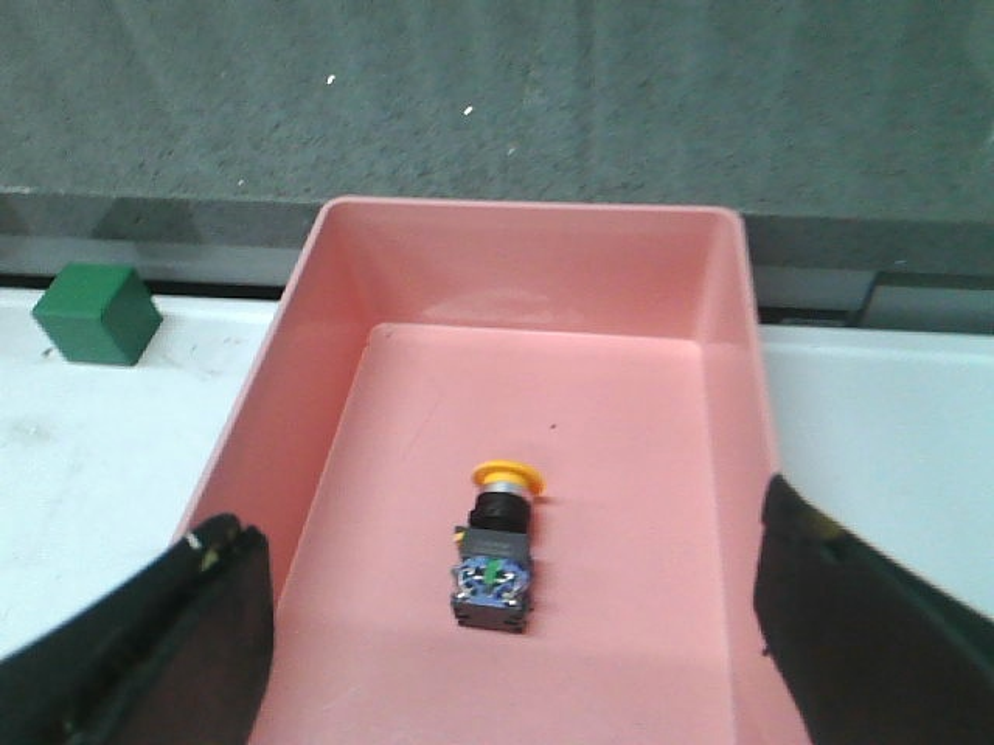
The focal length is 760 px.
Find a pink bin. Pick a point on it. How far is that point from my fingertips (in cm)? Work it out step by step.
Where the fingertips would meet: at (511, 564), depth ≈ 11.7 cm
Pink bin: at (575, 340), depth ≈ 50.3 cm
Ahead = object depth - fingertip depth = 50.3 - 11.7 = 38.6 cm
Right of the fingertips ≈ 5.2 cm
Down from the fingertips ≈ -4.1 cm
Straight-line distance = sqrt(ahead^2 + right^2 + down^2) = sqrt(38.6^2 + 5.2^2 + (-4.1)^2) = 39.2 cm
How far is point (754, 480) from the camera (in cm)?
33.6
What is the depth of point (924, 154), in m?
0.47
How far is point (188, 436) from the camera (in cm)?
47.3
